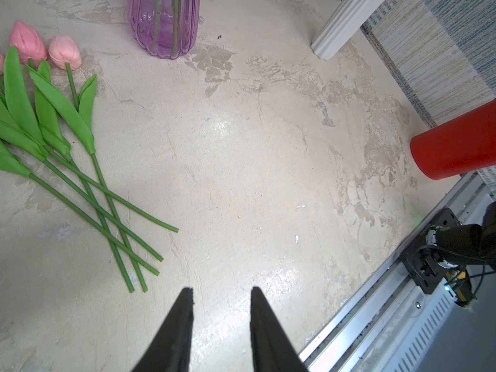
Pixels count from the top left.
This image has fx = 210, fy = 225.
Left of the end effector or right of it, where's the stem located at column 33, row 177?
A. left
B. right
A.
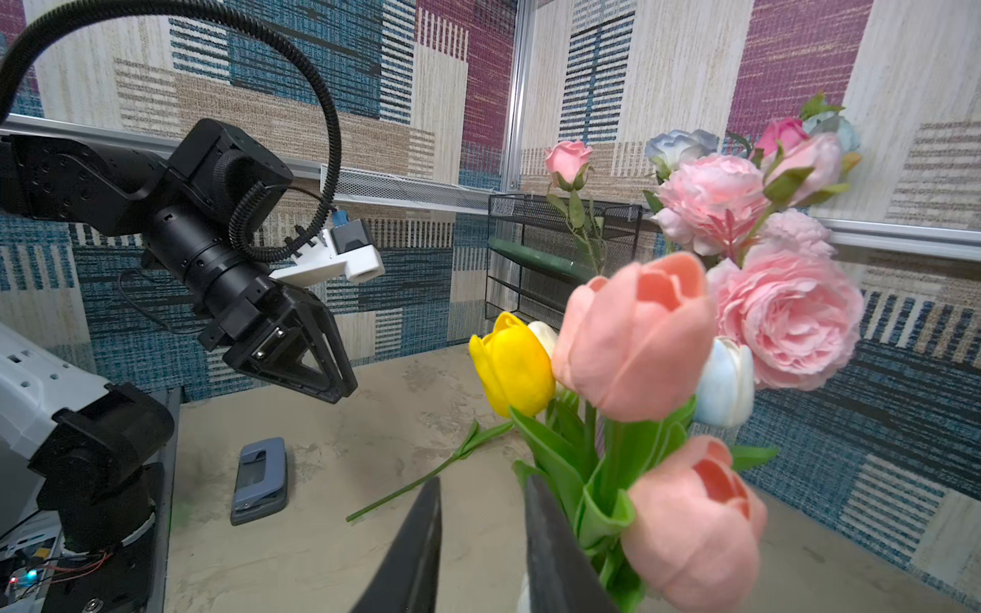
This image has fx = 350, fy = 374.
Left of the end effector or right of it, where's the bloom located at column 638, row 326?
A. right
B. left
A.
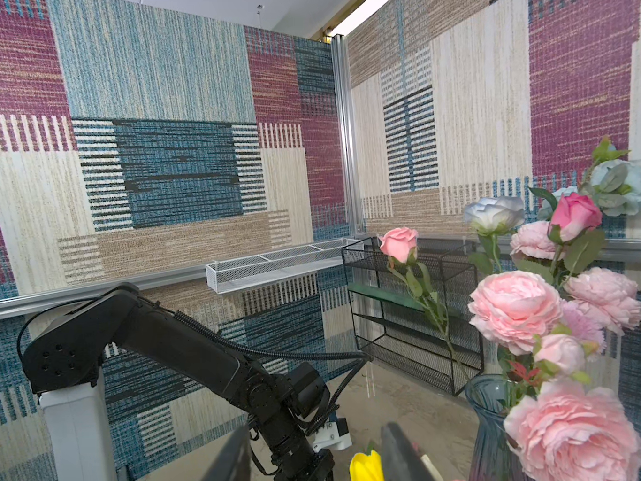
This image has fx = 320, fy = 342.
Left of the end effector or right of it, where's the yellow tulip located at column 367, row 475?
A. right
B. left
A.
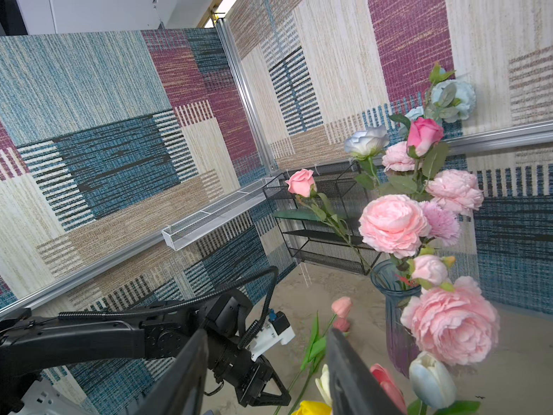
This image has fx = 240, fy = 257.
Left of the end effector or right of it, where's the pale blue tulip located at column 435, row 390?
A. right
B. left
A.
